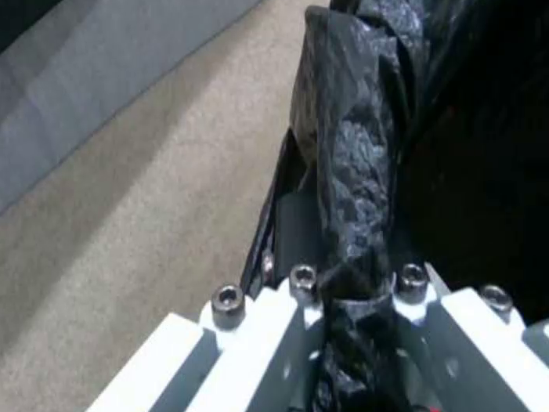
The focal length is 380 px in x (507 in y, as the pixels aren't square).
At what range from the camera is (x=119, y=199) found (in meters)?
0.521

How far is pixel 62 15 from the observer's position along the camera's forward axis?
44.6 centimetres

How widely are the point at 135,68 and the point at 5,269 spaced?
254mm

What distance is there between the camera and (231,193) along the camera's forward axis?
1.728ft

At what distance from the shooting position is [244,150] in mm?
558

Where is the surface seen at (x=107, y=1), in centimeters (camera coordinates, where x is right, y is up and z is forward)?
(-20.7, 19.2, 48.2)

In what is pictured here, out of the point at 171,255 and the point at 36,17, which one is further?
the point at 171,255

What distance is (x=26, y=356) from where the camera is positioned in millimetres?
437

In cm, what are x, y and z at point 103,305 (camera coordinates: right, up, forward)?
(-19.8, -8.7, 46.1)

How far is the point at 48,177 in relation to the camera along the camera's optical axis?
1.748 feet

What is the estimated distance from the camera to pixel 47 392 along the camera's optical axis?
422 mm

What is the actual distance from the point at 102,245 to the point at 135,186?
7.2 centimetres

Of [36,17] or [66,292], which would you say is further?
[66,292]

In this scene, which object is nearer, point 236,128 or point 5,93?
point 5,93

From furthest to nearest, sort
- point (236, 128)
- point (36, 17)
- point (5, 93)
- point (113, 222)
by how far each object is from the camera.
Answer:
point (236, 128) → point (113, 222) → point (5, 93) → point (36, 17)

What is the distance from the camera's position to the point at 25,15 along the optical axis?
1.207 feet

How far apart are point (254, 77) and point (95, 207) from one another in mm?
279

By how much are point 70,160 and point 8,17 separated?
21.5cm

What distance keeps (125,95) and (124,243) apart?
0.180 m

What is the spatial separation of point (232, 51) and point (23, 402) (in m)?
0.460

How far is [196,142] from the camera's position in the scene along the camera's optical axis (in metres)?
0.564

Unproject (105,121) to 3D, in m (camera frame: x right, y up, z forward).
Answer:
(-0.244, 0.092, 0.568)

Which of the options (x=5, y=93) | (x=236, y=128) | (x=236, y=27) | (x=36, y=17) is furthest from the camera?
(x=236, y=27)
